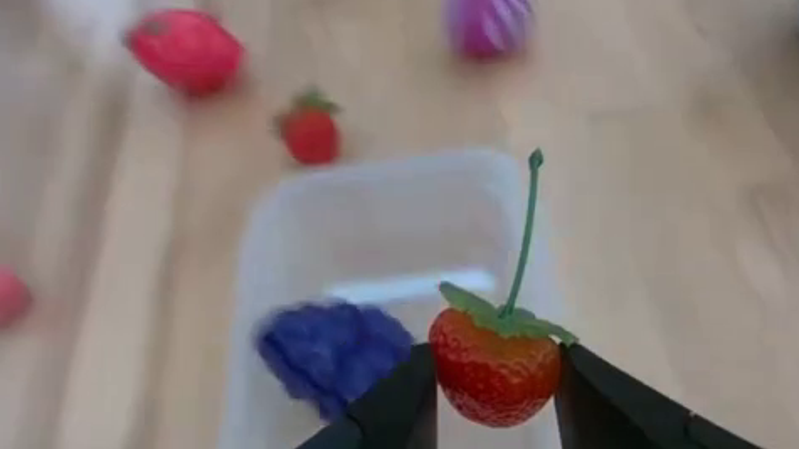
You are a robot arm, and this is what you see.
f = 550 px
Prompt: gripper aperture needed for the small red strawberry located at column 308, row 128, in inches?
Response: Approx. 1.3 inches.

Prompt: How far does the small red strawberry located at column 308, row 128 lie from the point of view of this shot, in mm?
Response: Approx. 292 millimeters.

